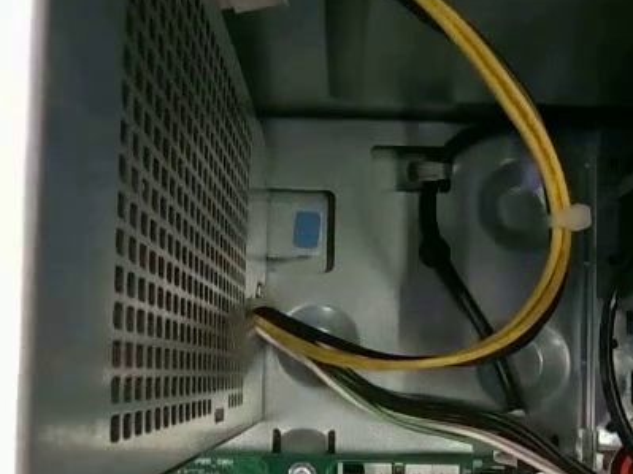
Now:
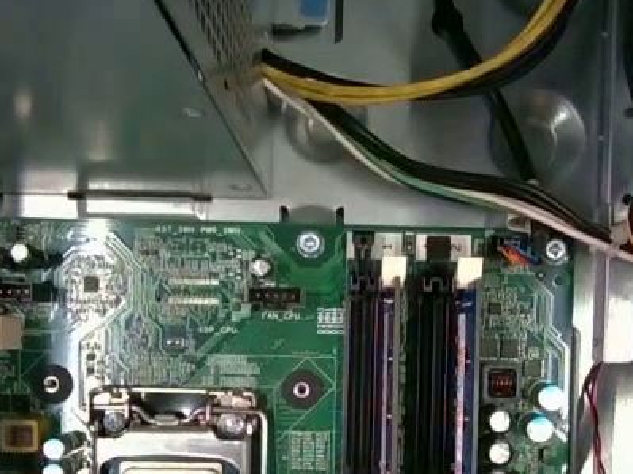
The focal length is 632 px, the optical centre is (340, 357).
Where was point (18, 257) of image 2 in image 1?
out of view
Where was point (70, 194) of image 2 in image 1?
hidden
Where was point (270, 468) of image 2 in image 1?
out of view
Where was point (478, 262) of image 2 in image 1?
out of view
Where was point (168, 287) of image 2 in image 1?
out of view
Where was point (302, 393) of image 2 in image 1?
out of view
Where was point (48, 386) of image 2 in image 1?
out of view
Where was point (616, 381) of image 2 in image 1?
out of view
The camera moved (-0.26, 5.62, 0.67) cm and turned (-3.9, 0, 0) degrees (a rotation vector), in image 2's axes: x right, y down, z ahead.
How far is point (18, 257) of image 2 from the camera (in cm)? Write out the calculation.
Same point in image 1: out of view, so can't triangulate
Estimated depth: about 17.7 cm
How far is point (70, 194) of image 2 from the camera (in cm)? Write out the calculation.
Same point in image 1: hidden, so can't triangulate
Estimated depth: about 19.1 cm
